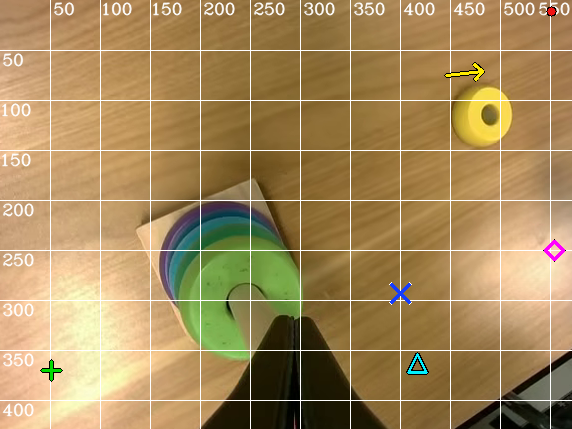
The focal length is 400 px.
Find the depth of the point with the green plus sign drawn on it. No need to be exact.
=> 10 inches
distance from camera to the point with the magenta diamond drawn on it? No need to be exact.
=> 14 inches
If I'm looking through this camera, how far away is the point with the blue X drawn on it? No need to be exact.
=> 13 inches
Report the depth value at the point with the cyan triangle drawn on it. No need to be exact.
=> 13 inches
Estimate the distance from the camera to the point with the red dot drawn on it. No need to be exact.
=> 14 inches
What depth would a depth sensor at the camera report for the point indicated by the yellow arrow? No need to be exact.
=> 13 inches
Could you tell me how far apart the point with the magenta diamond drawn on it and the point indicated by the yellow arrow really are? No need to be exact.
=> 7 inches
